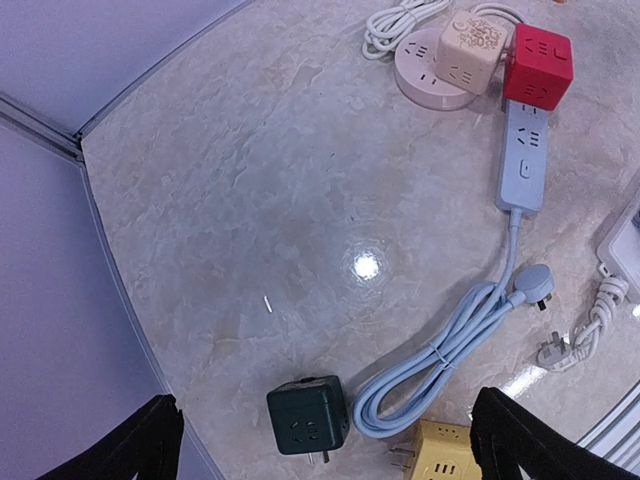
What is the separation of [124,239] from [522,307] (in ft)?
1.502

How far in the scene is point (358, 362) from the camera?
31.6 centimetres

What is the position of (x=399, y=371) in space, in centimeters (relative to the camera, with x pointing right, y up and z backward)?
(6.6, -11.1, -28.1)

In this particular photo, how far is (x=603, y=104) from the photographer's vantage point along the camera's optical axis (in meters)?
0.309

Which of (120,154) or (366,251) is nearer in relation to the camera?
(366,251)

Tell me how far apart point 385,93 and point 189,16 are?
1.103 ft

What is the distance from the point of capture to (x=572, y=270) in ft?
0.942

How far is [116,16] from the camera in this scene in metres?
0.367

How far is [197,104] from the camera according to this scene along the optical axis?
1.381 ft

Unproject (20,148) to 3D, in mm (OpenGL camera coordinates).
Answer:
(-439, 134, -371)

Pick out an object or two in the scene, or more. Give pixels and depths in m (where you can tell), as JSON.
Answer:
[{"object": "bundled grey-blue cable", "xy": [440, 350]}, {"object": "dark green cube", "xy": [308, 418], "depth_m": 0.259}, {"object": "yellow cube", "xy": [440, 453], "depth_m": 0.230}]

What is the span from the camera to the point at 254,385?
0.331 m

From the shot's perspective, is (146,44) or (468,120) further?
(146,44)

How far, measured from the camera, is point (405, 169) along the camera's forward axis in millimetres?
344

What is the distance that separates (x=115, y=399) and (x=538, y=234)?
0.475m

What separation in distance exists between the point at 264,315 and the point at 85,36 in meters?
0.455

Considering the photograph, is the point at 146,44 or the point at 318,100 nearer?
the point at 318,100

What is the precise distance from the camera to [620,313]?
26.5 cm
